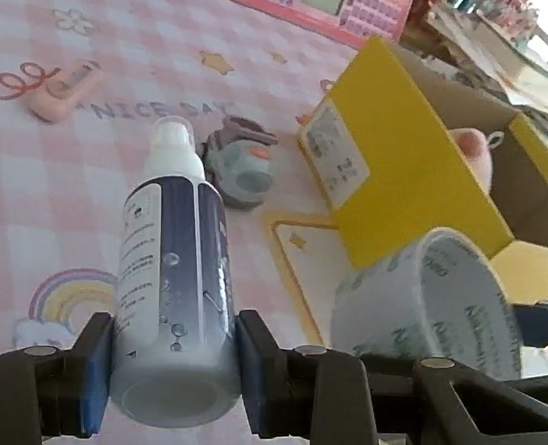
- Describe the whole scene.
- Black gripper fingers are around a dark blue and white bottle lying on a pale pink checked surface decorated with cartoon-style drawings. A small grey-green object sits just beyond the bottle, and an open yellow box stands on the right. A whitish cylindrical object with a patterned side is in front of the box, close to the camera.
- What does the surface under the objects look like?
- It is a pale pink and white checked covering printed with drawings such as stars and a rainbow.
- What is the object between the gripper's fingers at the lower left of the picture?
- It is a bottle or canister with a dark blue and white label and a white cap.
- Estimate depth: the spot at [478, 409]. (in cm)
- about 9cm
